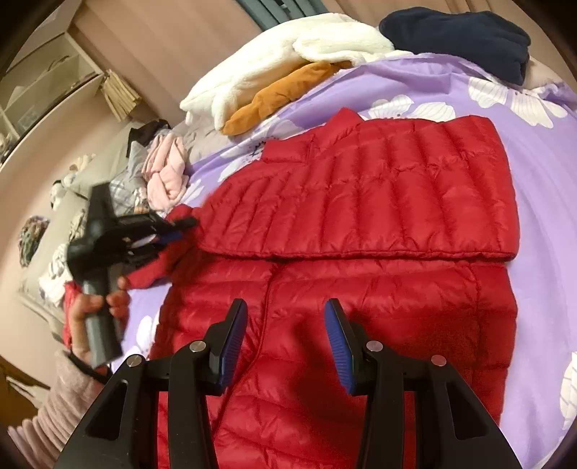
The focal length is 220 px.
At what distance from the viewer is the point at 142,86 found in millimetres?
1020

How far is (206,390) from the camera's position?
64 millimetres

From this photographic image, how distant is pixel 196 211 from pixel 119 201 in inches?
33.10

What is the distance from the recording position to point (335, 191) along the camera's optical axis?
20.1 cm

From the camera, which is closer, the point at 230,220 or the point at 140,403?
the point at 140,403

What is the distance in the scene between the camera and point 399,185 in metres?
0.158

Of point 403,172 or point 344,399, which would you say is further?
point 403,172

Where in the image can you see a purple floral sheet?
(533, 180)

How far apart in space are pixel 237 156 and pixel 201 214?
0.252 metres

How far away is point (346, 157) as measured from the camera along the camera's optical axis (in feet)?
0.750

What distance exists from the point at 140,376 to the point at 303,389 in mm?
107

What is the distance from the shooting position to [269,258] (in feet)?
0.740

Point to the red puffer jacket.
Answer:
(360, 253)

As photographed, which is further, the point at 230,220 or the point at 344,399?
the point at 230,220

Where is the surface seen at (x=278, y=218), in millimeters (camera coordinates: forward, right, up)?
(229, -9, 29)

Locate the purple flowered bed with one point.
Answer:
(541, 217)

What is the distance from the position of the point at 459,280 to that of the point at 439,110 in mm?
294

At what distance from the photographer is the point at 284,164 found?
0.326 m

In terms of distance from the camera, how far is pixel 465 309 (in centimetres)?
9.9

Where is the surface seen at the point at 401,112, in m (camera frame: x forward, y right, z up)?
(0.284, 0.188, 0.223)
